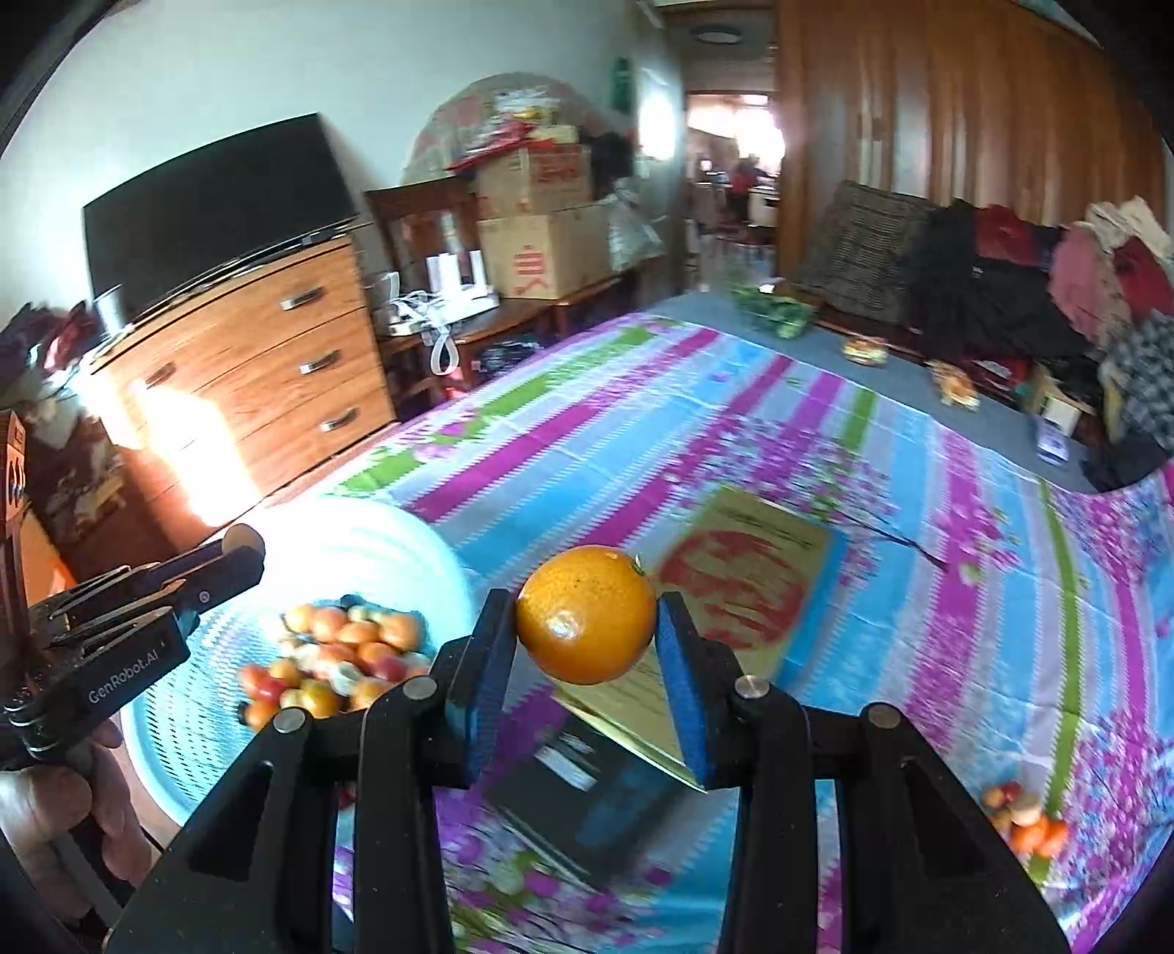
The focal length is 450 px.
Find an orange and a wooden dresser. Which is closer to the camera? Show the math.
Orange: at (585, 621), depth ≈ 10.4 cm
Wooden dresser: at (254, 379), depth ≈ 86.9 cm
Compare the depths: 10.4 < 86.9
Answer: orange
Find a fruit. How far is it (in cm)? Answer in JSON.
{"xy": [397, 627], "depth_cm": 38.3}
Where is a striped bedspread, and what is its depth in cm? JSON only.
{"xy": [674, 422], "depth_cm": 69.0}
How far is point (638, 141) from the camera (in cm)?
162.5
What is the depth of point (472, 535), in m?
0.517
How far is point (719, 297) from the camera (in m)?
1.190
